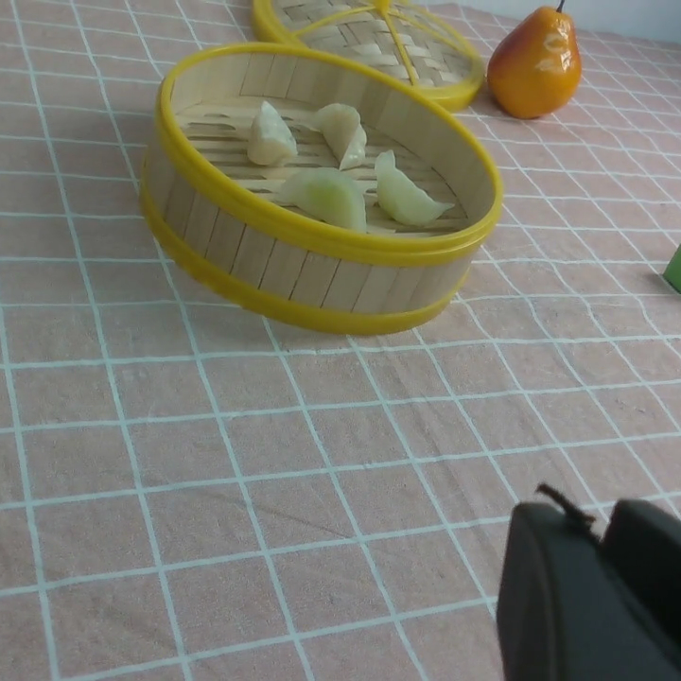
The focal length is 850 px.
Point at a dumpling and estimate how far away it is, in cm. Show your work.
Location: (403, 200)
Edges: (374, 169), (432, 220)
Size in the image = √((432 - 374)² + (220 - 169)²) = 77 px
Physical size ≈ 5.2 cm
Distance from the camera = focal length · physical size / size in the image = 850 · 5.2 / 77 = 57.4 cm
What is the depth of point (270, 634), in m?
0.35
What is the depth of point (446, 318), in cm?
55.5
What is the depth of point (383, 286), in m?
0.48
